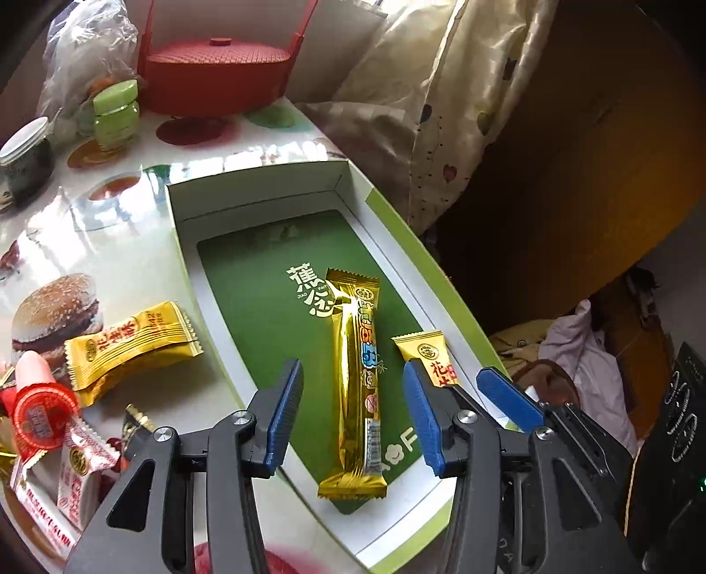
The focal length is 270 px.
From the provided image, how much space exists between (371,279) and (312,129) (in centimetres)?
24.1

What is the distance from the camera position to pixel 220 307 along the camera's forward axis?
0.469 ft

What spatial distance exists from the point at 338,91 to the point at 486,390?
64.3 centimetres

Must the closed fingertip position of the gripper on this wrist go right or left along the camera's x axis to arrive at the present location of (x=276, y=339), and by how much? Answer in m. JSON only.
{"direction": "left", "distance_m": 0.042}

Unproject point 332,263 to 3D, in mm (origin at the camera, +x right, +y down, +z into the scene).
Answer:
(-13, -23, 191)

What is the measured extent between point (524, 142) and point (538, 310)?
0.53 metres

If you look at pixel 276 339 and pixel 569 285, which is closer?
pixel 276 339

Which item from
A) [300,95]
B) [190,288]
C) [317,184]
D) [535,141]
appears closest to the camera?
[190,288]

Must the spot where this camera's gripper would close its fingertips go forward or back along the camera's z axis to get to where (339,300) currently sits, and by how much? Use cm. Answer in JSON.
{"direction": "forward", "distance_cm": 2.6}

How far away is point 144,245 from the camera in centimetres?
14.1

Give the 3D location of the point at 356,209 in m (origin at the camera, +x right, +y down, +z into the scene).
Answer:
(0.005, -0.072, 0.220)

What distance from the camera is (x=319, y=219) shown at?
0.21 m

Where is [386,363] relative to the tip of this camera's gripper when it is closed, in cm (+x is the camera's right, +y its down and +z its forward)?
(2.3, 0.8, 3.7)

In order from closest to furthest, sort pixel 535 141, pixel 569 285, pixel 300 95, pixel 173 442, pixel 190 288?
1. pixel 173 442
2. pixel 190 288
3. pixel 300 95
4. pixel 535 141
5. pixel 569 285

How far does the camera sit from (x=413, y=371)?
107 millimetres

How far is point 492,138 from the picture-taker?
1.516 feet

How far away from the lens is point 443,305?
186 millimetres

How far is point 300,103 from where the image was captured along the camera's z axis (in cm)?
49.4

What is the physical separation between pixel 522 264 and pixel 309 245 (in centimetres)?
80.5

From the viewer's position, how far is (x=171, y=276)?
0.464ft

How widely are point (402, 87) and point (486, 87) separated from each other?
20.1 centimetres

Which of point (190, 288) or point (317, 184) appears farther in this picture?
point (317, 184)

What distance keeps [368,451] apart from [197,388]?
92 millimetres

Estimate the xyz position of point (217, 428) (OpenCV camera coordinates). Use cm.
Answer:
(-4.1, 4.1, 7.0)

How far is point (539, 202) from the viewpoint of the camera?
623 millimetres

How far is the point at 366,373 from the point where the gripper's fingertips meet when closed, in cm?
1.0

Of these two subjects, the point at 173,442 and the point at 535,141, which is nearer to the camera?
the point at 173,442
